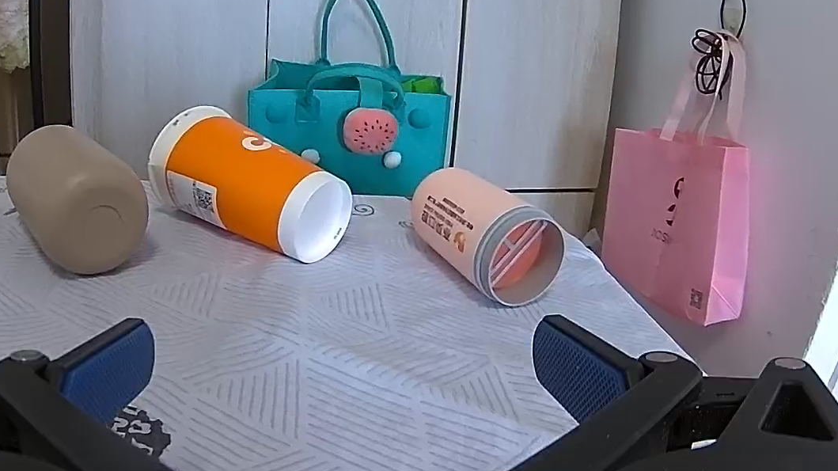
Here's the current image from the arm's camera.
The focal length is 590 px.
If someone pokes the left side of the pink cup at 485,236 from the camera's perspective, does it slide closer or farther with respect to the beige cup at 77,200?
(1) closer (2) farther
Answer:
(2)
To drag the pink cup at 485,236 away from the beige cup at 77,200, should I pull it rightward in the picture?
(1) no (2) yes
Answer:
(2)
